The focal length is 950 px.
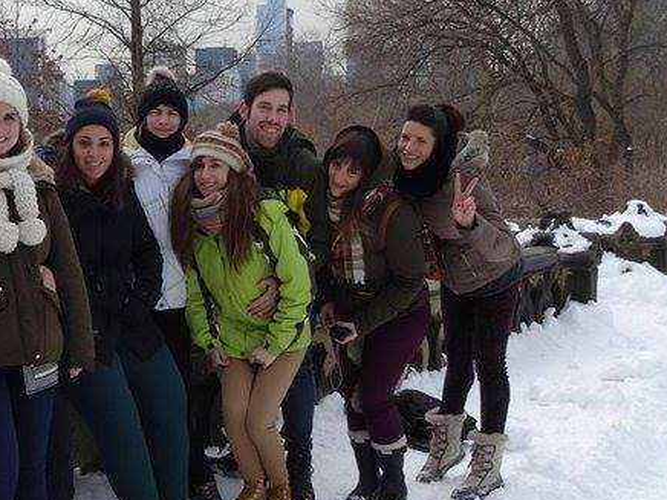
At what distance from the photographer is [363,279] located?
14.4ft

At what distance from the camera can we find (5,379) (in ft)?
10.4

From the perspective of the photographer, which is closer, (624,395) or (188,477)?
(188,477)

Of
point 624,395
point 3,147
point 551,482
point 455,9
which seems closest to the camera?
point 3,147

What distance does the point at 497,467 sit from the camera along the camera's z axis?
4.72 metres

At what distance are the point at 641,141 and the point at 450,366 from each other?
20929mm

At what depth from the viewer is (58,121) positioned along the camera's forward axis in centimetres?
1536

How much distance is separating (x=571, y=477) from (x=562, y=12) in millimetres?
18159

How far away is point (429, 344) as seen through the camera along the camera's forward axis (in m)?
6.75

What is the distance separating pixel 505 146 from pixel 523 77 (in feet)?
5.19

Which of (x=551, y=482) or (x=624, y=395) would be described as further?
(x=624, y=395)

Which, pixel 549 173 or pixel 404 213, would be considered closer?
pixel 404 213

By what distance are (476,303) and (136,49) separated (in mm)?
12997

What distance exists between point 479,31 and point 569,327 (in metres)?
14.2

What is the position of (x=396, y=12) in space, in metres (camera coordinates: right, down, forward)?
(1.32, -5.11, 20.93)

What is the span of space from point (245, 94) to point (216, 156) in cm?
62

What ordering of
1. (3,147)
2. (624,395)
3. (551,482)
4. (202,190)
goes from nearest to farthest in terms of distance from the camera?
1. (3,147)
2. (202,190)
3. (551,482)
4. (624,395)

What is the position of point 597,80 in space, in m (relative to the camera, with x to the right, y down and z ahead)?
(6.15, -4.02, 23.71)

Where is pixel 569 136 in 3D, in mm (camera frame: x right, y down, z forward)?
(5363, -2611, 23004)

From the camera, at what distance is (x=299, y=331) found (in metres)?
4.13

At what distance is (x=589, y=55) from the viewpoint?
80.0ft

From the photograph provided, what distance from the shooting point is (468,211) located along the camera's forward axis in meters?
4.59

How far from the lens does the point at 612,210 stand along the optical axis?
2081cm
